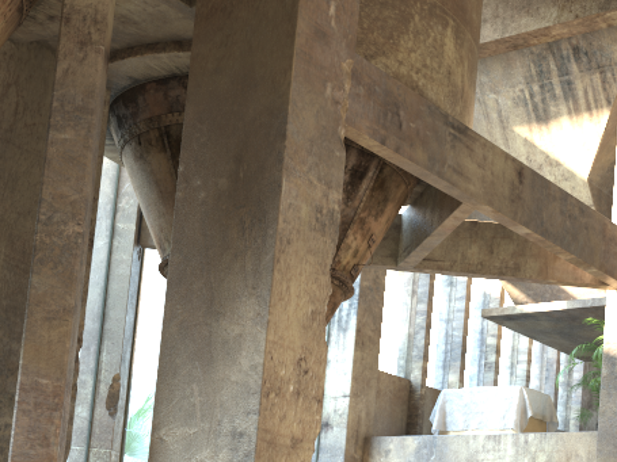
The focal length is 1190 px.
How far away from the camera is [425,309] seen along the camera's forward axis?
18.1 m

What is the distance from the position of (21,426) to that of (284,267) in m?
2.17

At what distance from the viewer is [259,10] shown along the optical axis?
30.2ft

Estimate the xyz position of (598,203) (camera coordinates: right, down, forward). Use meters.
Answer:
(4.12, -0.42, 17.10)

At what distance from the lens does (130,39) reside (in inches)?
446

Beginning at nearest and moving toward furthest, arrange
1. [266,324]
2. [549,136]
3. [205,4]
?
[266,324] < [205,4] < [549,136]

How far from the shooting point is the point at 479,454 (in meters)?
15.4

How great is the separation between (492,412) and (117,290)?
536cm

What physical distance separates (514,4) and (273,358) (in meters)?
9.82

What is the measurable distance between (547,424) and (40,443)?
376 inches

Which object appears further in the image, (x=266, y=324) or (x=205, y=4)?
(x=205, y=4)

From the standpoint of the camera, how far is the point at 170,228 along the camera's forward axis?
12052 millimetres

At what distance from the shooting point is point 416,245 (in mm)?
13617

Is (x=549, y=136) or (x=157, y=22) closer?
(x=157, y=22)

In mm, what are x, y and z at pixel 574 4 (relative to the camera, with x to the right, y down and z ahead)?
(3447, -2888, 16054)

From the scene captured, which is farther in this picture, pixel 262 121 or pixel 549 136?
pixel 549 136

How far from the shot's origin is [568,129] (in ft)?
55.4

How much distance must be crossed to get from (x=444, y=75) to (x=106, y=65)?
142 inches

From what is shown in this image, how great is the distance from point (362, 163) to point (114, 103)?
8.21 feet

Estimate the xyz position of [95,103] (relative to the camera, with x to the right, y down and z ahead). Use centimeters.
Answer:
(-152, -88, 929)

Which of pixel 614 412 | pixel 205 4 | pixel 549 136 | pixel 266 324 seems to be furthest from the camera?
pixel 549 136

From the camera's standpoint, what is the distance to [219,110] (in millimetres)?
9205

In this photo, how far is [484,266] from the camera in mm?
14343
